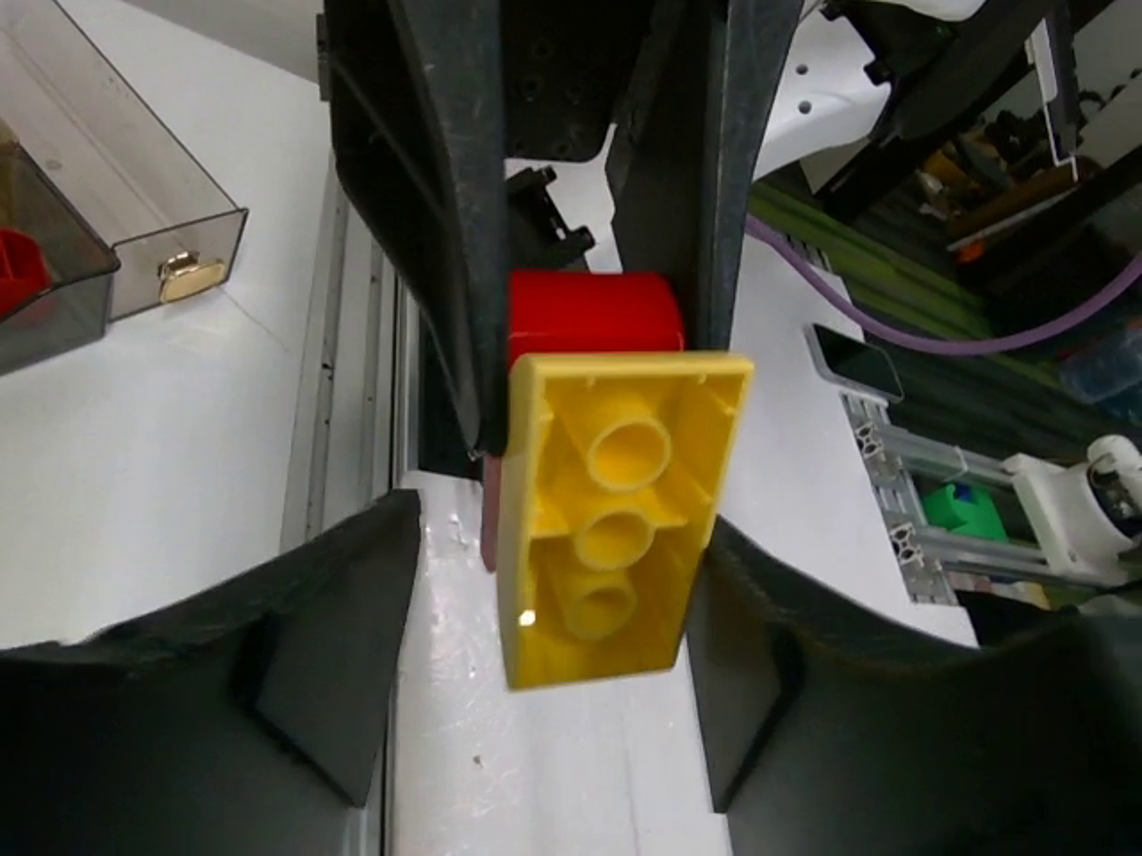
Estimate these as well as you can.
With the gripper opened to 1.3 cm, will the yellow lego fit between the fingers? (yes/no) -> no
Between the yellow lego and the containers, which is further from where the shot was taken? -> the containers
